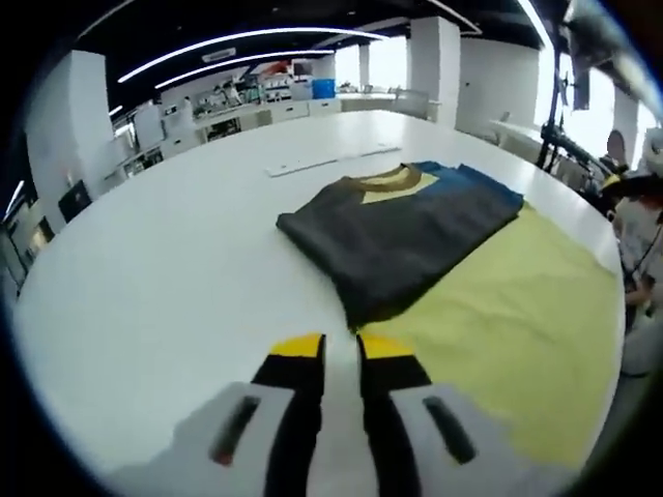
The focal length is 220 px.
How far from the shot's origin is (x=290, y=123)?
2.491ft

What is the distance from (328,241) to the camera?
0.671 ft

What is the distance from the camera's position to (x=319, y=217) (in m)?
0.233

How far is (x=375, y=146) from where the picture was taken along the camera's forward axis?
1.492 ft

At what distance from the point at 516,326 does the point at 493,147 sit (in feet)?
2.208

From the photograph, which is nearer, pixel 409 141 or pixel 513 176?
pixel 513 176

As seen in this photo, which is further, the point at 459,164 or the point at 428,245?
the point at 459,164

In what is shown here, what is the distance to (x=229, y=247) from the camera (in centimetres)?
21.4

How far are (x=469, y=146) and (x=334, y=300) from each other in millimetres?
606

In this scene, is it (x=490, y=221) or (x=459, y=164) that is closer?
(x=490, y=221)

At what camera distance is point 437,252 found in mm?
190

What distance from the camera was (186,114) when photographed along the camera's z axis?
1425 millimetres

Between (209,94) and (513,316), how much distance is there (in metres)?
6.352

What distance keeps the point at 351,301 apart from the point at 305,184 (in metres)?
0.216

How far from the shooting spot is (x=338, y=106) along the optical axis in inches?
82.33

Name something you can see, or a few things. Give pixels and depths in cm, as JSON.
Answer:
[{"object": "yellow sheet", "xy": [518, 311], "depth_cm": 13.6}]

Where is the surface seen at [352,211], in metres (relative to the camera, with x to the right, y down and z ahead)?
(0.014, -0.037, 0.241)

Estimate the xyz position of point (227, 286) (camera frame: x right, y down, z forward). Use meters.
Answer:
(-0.101, 0.037, 0.175)
